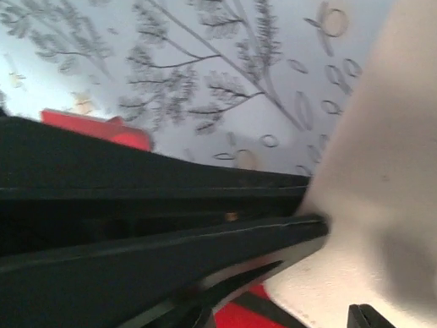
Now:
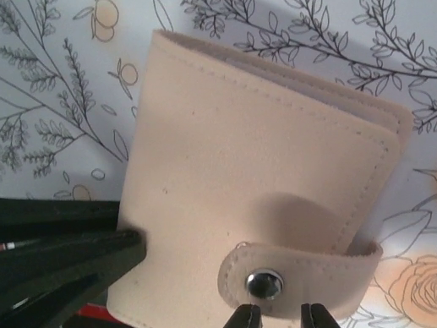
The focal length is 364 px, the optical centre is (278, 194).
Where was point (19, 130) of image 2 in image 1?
[188, 81]
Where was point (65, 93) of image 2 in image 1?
[247, 42]
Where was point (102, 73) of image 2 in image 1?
[298, 19]
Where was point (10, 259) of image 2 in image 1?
[201, 246]
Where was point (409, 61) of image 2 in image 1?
out of view
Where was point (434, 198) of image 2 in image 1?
out of view
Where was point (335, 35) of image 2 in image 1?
out of view
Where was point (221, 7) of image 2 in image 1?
out of view
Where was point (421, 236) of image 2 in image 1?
out of view
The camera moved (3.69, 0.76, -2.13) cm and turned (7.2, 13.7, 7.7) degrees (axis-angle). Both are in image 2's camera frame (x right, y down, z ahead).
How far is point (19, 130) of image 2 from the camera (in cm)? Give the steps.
Match in image 1: (188, 81)
Lens distortion: small
Corrected for the turn = (188, 81) rotated by (-7.2, -13.7, -7.7) degrees = (80, 141)
Parallax in x = 80 - 19 = 61 px
Pixels from centre = 80 - 278 = -198 px
Depth = (focal length * move right - pixels from centre * move ahead) / parallax = (364 * 3.69 - (-198) * (-2.13)) / 61 = (1343.16 - 421.74) / 61 = 921.42 / 61 = 15.1 cm
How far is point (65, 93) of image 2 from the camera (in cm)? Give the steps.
Match in image 1: (247, 42)
Lens distortion: small
Corrected for the turn = (247, 42) rotated by (-7.2, -13.7, -7.7) degrees = (141, 98)
Parallax in x = 141 - 65 = 76 px
Pixels from centre = 141 - 278 = -137 px
Depth = (focal length * move right - pixels from centre * move ahead) / parallax = (364 * 3.69 - (-137) * (-2.13)) / 76 = (1343.16 - 291.81) / 76 = 1051.35 / 76 = 13.8 cm
